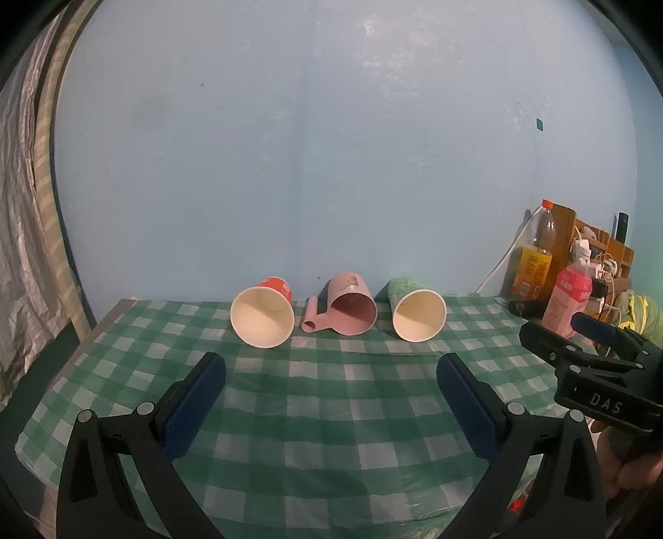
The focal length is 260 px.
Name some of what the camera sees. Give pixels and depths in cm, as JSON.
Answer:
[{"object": "green paper cup", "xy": [416, 309], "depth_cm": 39.9}, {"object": "pink handled mug", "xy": [345, 309], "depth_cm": 42.3}, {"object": "red paper cup", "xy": [264, 311], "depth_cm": 37.0}]

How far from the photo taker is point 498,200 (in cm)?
45.6

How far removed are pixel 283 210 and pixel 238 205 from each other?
0.08 meters

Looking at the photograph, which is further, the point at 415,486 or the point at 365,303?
the point at 365,303

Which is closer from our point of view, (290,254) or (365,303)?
(365,303)

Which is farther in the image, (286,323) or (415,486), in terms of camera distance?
(286,323)

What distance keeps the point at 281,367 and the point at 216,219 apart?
0.864 ft

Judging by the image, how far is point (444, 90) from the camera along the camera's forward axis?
1.135 ft

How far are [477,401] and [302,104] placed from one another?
1.407 feet

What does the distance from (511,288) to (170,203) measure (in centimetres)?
79.2

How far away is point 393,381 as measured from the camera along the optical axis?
29.8 centimetres

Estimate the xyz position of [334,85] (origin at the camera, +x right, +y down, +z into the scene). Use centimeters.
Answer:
(0.7, -31.8, 32.8)

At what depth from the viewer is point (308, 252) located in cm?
44.0

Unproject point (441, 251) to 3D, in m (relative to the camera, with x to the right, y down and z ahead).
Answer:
(0.228, -0.057, 0.483)

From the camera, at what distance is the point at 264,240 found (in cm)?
41.8

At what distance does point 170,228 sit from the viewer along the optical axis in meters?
0.38

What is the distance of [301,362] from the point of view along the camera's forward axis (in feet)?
1.04

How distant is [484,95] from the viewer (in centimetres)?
35.4
